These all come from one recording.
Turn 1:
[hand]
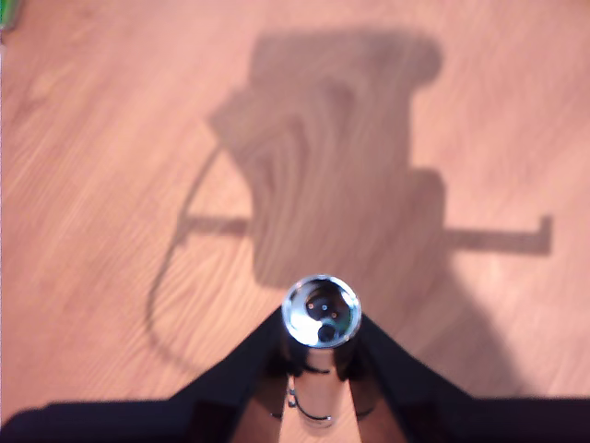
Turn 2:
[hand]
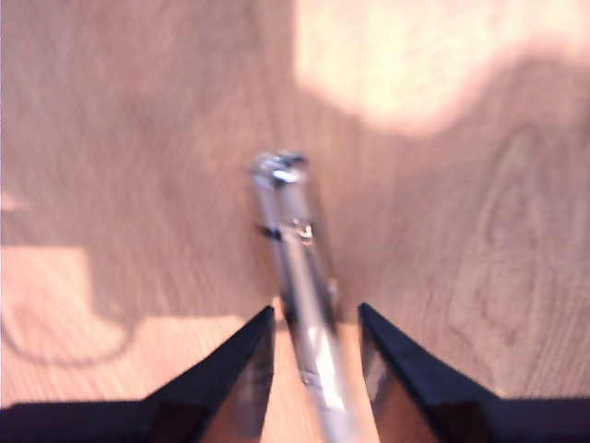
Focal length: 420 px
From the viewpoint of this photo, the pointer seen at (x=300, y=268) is 0.122 meters away.
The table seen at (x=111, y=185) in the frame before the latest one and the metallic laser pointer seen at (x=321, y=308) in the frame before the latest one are 0.213 meters apart.
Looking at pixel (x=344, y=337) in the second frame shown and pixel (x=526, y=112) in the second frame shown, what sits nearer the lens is pixel (x=526, y=112) in the second frame shown.
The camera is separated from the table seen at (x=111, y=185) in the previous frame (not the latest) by 0.257 meters.
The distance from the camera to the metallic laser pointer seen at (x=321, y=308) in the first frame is 0.089 meters.
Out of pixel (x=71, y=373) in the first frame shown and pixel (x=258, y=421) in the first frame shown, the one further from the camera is pixel (x=71, y=373) in the first frame shown.
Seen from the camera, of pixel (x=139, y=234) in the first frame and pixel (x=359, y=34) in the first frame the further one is pixel (x=139, y=234) in the first frame.
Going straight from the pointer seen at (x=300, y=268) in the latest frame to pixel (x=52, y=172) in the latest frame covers 0.085 meters.
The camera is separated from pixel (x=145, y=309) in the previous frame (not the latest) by 0.256 meters.
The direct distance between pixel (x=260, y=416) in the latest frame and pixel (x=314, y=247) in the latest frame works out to 0.048 meters.
